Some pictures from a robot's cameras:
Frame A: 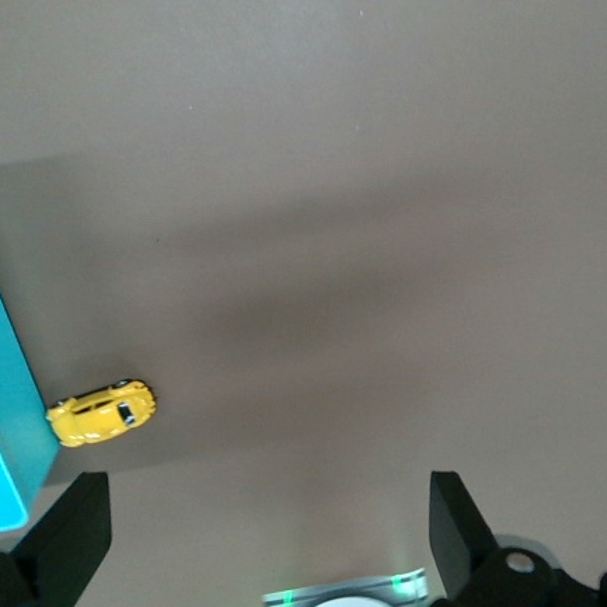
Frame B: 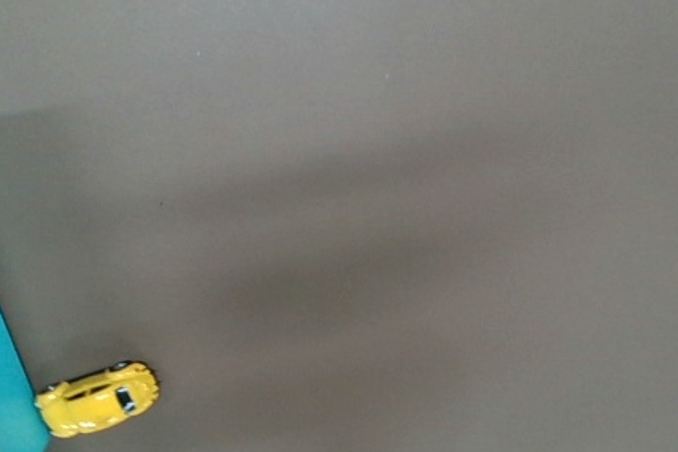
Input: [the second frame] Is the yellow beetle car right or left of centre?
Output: left
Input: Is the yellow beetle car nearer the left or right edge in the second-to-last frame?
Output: left
